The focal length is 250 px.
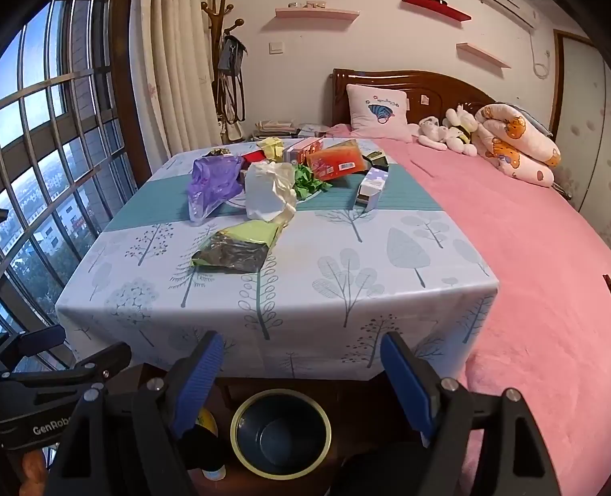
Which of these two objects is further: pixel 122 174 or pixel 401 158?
pixel 401 158

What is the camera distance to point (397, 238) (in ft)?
1.069

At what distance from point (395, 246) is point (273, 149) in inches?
13.05

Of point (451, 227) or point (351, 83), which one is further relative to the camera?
point (351, 83)

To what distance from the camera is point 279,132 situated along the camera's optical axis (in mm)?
1290

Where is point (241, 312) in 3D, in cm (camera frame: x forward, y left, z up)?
(24.1, 6.6, -6.5)

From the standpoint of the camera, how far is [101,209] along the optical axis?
66.0 centimetres

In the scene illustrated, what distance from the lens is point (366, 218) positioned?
0.366m

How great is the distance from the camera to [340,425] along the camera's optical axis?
64.7cm

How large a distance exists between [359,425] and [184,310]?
2.370ft

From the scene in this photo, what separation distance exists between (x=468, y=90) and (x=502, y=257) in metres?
1.573

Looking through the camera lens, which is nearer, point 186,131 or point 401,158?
point 186,131

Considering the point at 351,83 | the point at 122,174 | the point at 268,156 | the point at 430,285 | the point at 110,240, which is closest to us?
the point at 430,285

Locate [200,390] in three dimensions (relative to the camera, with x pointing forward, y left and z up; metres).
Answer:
(0.084, 0.045, -0.059)

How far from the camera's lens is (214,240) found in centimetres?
25.0

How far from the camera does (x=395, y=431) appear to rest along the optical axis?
61.1 cm

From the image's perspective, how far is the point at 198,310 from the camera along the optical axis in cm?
23.9

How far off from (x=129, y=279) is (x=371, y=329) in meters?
0.321

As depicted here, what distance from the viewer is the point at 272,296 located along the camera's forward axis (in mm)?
249

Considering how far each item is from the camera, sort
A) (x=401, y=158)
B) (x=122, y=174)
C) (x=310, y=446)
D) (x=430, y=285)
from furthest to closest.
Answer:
(x=401, y=158), (x=122, y=174), (x=310, y=446), (x=430, y=285)

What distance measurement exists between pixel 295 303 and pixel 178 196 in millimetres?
365

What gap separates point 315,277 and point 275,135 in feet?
4.078

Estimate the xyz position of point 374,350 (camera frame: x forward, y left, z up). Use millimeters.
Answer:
(305, -95, -137)
